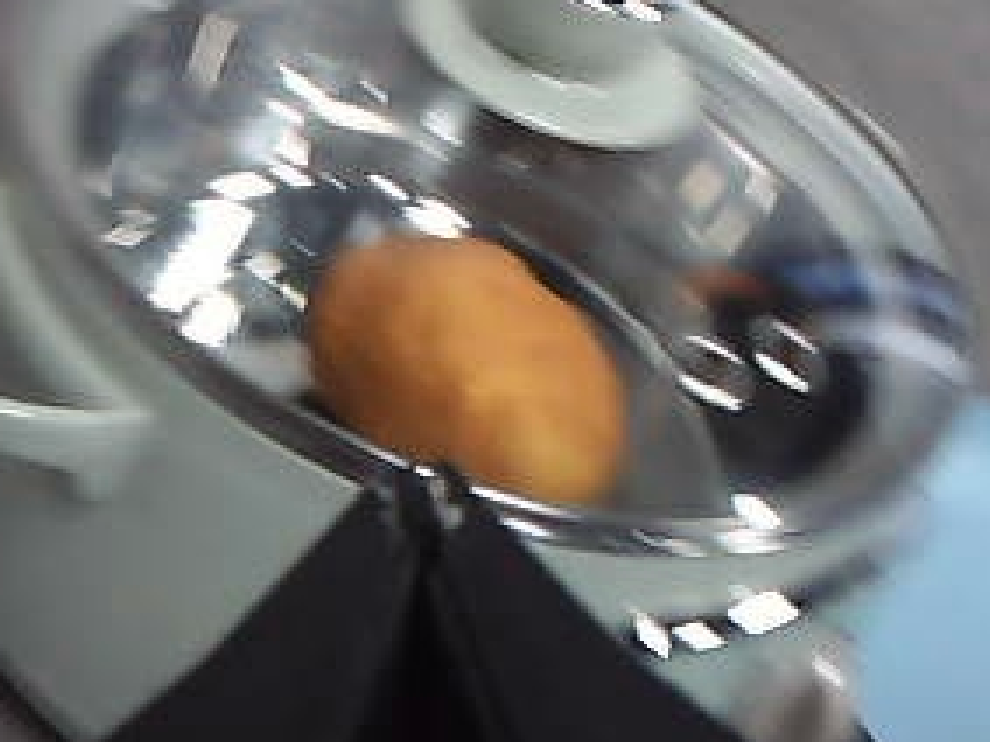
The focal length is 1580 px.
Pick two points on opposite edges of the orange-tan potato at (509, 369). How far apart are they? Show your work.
Real size: about 8.6 cm
Edges: (312, 301), (625, 410)
Size in pixels = sqrt((625 - 312)^2 + (410 - 301)^2) = 331 px
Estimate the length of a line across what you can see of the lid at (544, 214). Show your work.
Real size: about 23.3 cm
Edges: (16, 45), (962, 349)
Size in pixels = sqrt((962 - 16)^2 + (349 - 45)^2) = 994 px
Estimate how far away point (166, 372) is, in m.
0.295
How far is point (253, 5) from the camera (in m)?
0.432
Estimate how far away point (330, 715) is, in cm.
9.0
